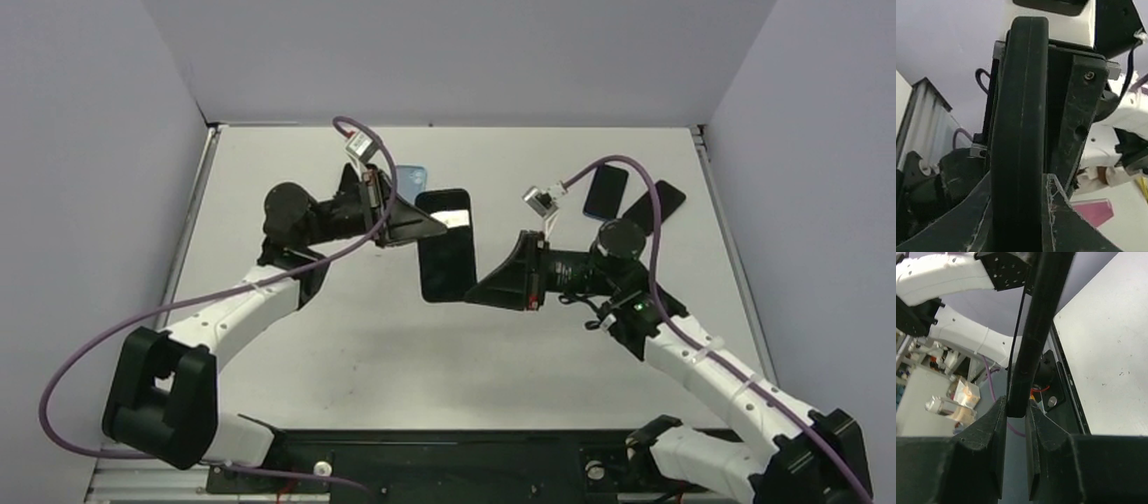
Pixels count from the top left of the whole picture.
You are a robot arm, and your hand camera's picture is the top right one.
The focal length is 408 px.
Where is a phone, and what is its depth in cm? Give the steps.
Pixel: (1024, 119)
Opposite edges: (991, 194), (1042, 195)
Span in the image = sqrt((1042 - 991)^2 + (195 - 194)^2) = 51 px
Real span ≈ 1.2 cm
Distance from the camera = focal length * real span / span in the image = 408 * 1.2 / 51 = 9.6 cm
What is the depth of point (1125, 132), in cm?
59.6
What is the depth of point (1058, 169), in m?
0.238
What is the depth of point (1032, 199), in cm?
9.5
